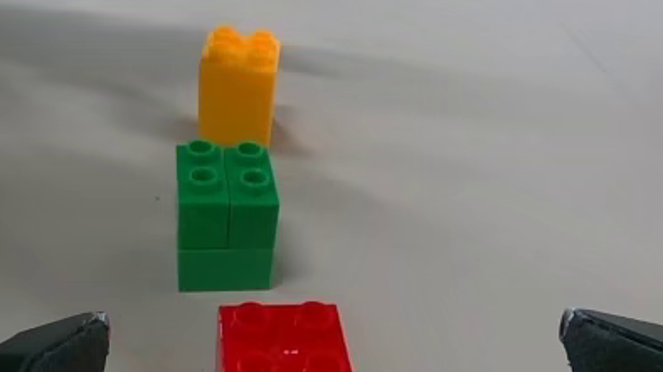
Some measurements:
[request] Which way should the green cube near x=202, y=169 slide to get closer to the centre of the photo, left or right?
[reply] right
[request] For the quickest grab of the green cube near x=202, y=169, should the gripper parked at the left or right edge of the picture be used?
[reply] left
